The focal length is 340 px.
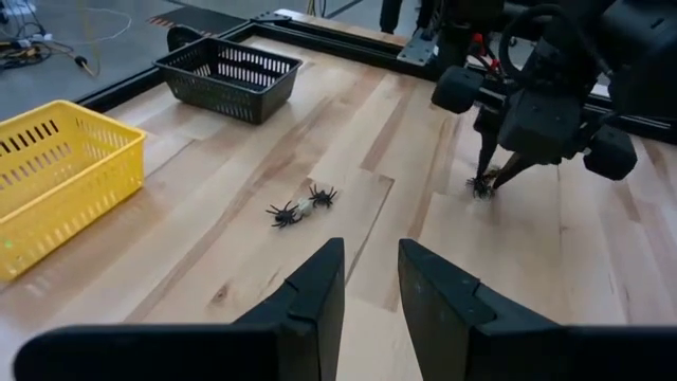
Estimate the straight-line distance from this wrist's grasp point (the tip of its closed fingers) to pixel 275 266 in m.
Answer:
0.19

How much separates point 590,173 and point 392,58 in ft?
1.13

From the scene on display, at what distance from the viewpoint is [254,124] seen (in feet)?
1.41

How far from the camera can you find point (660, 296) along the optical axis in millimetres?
299

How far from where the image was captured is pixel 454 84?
1.082ft

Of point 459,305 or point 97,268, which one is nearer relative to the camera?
point 459,305

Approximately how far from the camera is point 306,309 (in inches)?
2.43

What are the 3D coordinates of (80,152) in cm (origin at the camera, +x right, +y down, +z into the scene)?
(-26.7, -4.2, 34.7)

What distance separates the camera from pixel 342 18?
3.20 meters

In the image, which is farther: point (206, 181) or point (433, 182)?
point (433, 182)

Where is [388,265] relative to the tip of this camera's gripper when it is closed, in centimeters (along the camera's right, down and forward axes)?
(3.1, 4.2, 18.5)

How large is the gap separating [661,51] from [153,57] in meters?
2.79

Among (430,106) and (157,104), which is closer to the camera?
(157,104)

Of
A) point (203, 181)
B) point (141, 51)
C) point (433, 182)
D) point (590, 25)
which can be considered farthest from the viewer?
point (141, 51)

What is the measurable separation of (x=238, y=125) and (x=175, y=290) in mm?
231

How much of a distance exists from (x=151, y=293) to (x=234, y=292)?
0.06 m

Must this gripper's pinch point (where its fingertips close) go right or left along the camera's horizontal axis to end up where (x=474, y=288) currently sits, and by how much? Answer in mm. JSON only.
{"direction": "right", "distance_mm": 18}

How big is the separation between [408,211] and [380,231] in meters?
0.04

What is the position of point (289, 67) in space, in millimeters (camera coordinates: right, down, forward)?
(-72, -174, 469)

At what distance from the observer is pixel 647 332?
0.115 feet

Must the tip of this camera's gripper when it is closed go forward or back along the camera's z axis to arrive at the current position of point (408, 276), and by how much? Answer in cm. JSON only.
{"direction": "back", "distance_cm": 1.7}

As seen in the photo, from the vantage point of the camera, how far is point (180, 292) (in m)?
0.26

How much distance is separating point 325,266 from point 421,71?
56.0 centimetres

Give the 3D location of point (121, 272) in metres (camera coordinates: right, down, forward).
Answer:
(-0.172, 0.061, 0.265)

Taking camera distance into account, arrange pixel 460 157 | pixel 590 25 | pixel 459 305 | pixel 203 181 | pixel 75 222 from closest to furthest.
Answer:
1. pixel 459 305
2. pixel 590 25
3. pixel 75 222
4. pixel 203 181
5. pixel 460 157

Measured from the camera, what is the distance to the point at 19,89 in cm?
193.7

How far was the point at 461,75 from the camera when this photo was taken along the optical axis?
0.34 m
